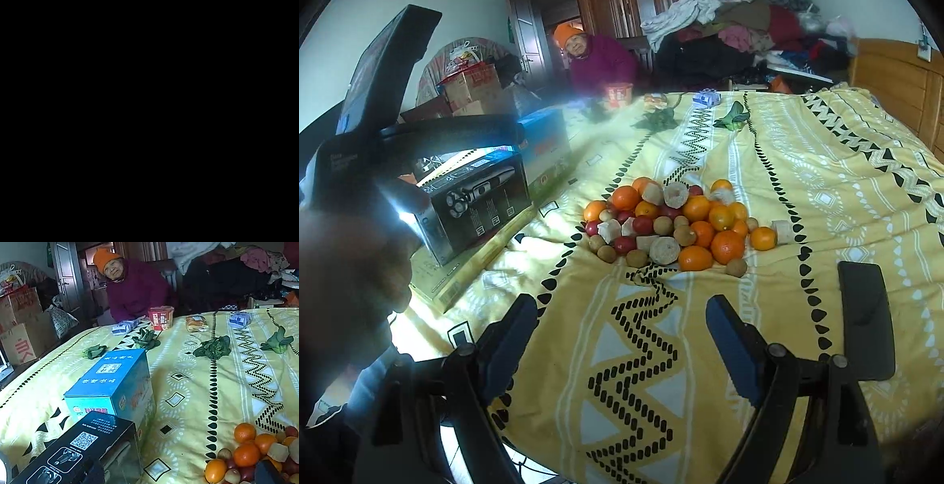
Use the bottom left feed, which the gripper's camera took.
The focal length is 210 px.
1. Which is nearer in depth, the red cup at (x=161, y=317) or the blue carton at (x=113, y=378)? Return JSON.
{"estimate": "blue carton"}
2. please estimate depth for pixel (x=152, y=243)
(Unit: centimeters) A rough figure will do. Return JSON.
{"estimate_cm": 182}
3. Tell me the distance between the camera and the black carton at (x=72, y=460). (Unit: centimeters) A rough figure will do. Return JSON.
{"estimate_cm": 19}
4. Tell me: pixel (x=80, y=306) or the person at (x=134, y=286), which is nearer the camera? Return JSON.
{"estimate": "person at (x=134, y=286)"}
5. Which one's nearer, pixel (x=17, y=373) or pixel (x=71, y=342)? Return JSON.
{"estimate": "pixel (x=71, y=342)"}
